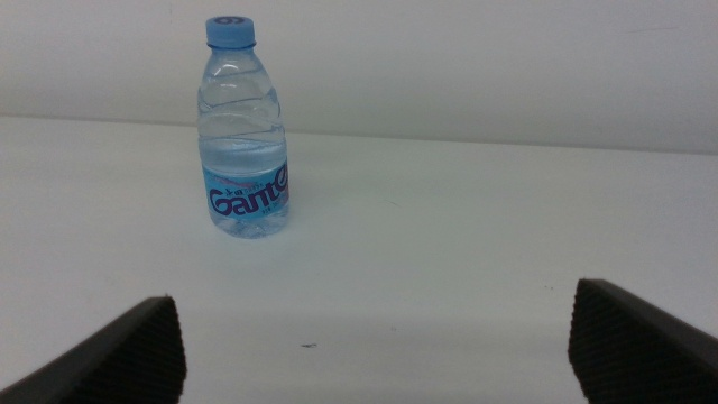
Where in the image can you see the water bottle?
(244, 129)

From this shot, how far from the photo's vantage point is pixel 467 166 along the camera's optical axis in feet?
1.79

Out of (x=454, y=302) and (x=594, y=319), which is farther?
(x=454, y=302)

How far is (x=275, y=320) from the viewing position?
1.118ft

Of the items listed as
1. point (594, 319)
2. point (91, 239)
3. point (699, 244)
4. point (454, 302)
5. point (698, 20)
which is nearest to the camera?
point (594, 319)

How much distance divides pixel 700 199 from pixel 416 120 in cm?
31.5

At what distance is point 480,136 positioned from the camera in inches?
25.70

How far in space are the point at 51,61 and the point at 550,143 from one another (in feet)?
2.04

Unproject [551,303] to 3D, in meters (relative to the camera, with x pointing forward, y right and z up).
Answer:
(0.370, 0.146, -0.072)

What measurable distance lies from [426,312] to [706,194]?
1.199ft

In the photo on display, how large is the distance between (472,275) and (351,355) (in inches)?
4.90

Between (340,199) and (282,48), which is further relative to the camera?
(282,48)

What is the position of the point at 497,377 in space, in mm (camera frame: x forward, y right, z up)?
(311, 90, -106)

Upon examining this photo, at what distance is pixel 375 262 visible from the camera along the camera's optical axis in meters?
0.40

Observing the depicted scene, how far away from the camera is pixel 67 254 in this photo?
0.39 meters

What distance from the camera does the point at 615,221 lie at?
1.534 feet

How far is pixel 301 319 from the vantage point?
34.2 cm

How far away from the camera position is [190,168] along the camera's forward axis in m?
0.51
